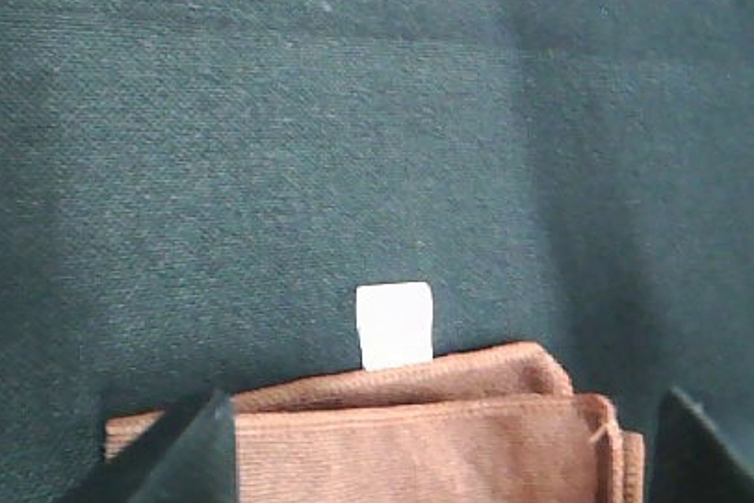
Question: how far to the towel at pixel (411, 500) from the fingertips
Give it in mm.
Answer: 171mm.

